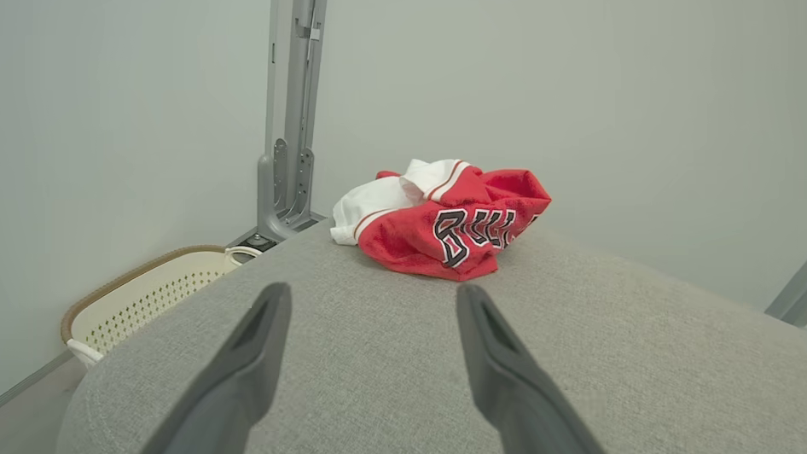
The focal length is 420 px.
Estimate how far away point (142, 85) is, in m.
0.518
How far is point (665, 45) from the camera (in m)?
0.572
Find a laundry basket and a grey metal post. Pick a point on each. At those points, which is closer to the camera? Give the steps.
Laundry basket: at (148, 297), depth ≈ 65.0 cm
Grey metal post: at (294, 109), depth ≈ 83.5 cm
Compare the depths: 65.0 < 83.5
Closer: laundry basket
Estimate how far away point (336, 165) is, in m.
0.876
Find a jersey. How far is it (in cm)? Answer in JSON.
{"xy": [449, 224], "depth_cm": 34.2}
